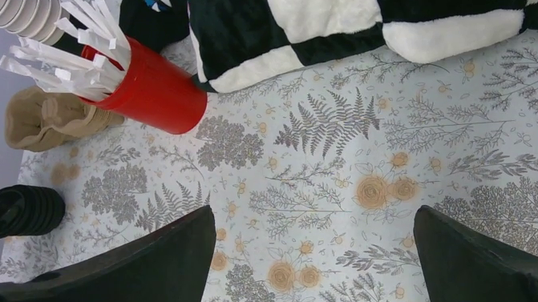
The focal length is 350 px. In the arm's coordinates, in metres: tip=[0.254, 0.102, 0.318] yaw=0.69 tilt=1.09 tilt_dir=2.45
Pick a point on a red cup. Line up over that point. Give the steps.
Red cup: pixel (158, 98)
Going straight down, the gripper lands at: (401, 225)
Offset right in the picture: about -0.314 m
Offset up in the picture: about 0.179 m
Picture right, in the arm's axes = (cos(yaw), sin(yaw)) = (cos(0.69), sin(0.69)) = (0.771, 0.637)
Picture up, in the arm's axes = (-sin(yaw), cos(yaw)) = (-0.637, 0.771)
Move = offset right * picture right + offset up * picture up = -0.314 * (0.771, 0.637) + 0.179 * (-0.637, 0.771) = (-0.356, -0.062) m
Target = tip + move = (0.254, 0.102) + (-0.356, -0.062) = (-0.102, 0.040) m
Distance to move = sqrt((-0.356)^2 + (-0.062)^2) = 0.361 m
Lined up before moving (within 0.02 m)? 0.361 >= 0.02, so no
